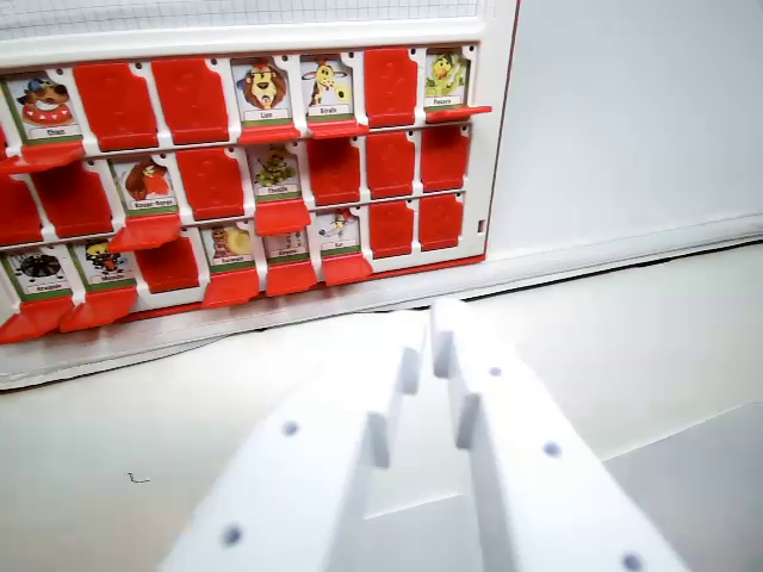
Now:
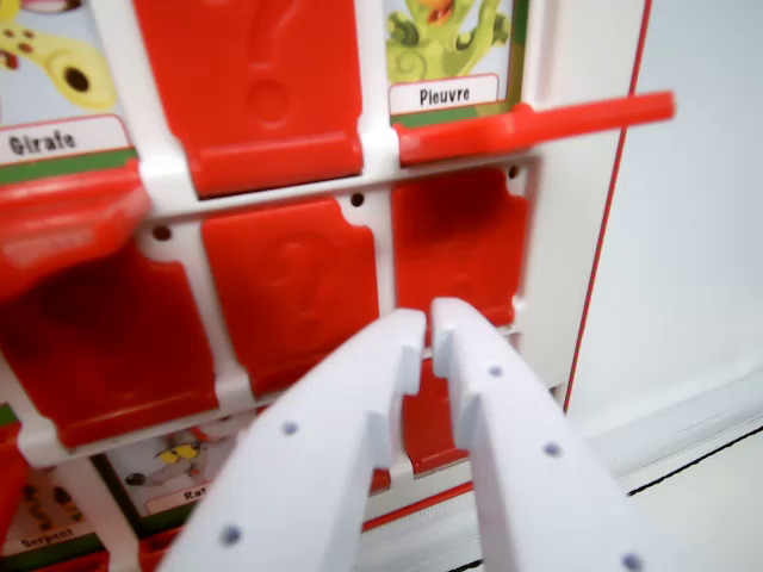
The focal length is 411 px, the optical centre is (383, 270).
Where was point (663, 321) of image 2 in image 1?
[543, 209]
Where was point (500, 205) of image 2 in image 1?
[457, 139]
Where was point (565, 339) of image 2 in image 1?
[484, 198]
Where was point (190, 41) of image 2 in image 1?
[374, 85]
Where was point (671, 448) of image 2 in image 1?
[543, 272]
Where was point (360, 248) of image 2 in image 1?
[410, 149]
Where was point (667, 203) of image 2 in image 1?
[543, 150]
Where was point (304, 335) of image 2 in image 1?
[389, 178]
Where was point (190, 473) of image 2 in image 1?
[339, 235]
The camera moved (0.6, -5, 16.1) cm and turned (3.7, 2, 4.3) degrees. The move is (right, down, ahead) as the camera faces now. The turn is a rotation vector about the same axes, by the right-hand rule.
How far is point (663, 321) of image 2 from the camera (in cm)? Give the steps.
Match in image 1: (543, 209)
Lens distortion: small
Without the rotation = (543, 209) rotated by (-3.7, -2, -4.3) degrees = (522, 225)
Parallax in x = 522 - 663 = -141 px
Pixels from centre = 522 - 383 = 139 px
Depth = (focal length · move right - pixels from centre · move ahead) / parallax = (411 · 0.6 - 139 · 16.1) / (-141) = (246.6 - 2237.9) / (-141) = -1991.3 / (-141) = 14.1 cm
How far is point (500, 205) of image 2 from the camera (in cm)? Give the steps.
Match in image 1: (457, 139)
Lens distortion: small
Without the rotation = (457, 139) rotated by (-3.7, -2, -4.3) degrees = (432, 164)
Parallax in x = 432 - 500 = -68 px
Pixels from centre = 432 - 383 = 49 px
Depth = (focal length · move right - pixels from centre · move ahead) / parallax = (411 · 0.6 - 49 · 16.1) / (-68) = (246.6 - 788.9) / (-68) = -542.3 / (-68) = 8.0 cm
